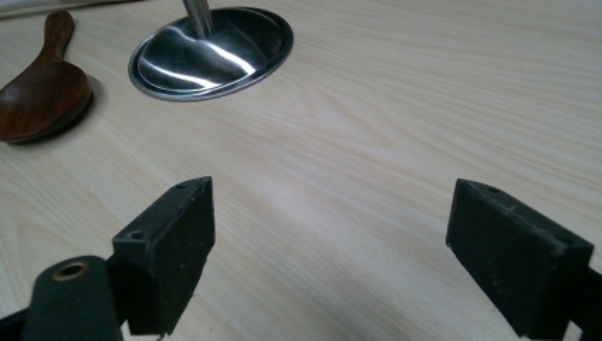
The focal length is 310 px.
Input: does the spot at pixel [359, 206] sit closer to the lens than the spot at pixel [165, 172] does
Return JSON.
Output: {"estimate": true}
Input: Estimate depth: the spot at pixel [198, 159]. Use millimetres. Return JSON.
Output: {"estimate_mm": 199}
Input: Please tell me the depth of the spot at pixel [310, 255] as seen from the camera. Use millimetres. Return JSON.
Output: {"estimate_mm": 153}
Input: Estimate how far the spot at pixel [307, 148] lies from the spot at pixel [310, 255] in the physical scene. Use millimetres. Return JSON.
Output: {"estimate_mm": 70}
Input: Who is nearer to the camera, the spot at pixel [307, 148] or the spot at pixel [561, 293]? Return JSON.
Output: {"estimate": "spot at pixel [561, 293]"}
